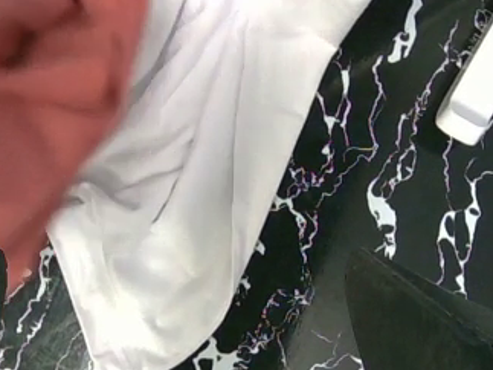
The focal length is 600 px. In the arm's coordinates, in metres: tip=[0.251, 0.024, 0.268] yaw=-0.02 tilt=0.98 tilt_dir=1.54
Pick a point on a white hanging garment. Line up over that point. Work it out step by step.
White hanging garment: pixel (251, 42)
Where the gripper would land: (173, 256)
Error right in the image ≈ 0.052 m
Error up in the image ≈ 0.141 m
Image right, in the arm's axes = (cos(yaw), sin(yaw)) = (cos(-0.02), sin(-0.02)) = (1.000, -0.020)
Image up, in the arm's axes = (-sin(yaw), cos(yaw)) = (0.020, 1.000)
Move = error right * image right + error up * image up = 0.052 * (1.000, -0.020) + 0.141 * (0.020, 1.000) = (0.055, 0.140) m
Target = tip + move = (0.251, 0.024) + (0.055, 0.140) = (0.306, 0.164) m
Length of the move = sqrt(0.055^2 + 0.140^2) = 0.150 m
Lined up before the move (within 0.02 m)? 0.150 >= 0.02, so no
